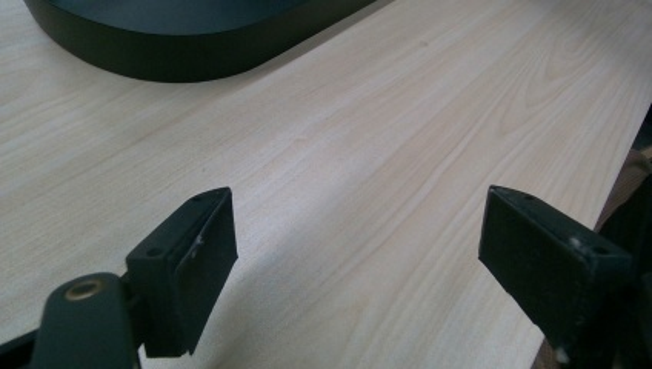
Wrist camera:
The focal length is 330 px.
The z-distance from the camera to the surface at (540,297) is 8 centimeters.
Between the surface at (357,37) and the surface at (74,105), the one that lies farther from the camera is the surface at (357,37).
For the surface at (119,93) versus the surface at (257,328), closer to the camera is the surface at (257,328).
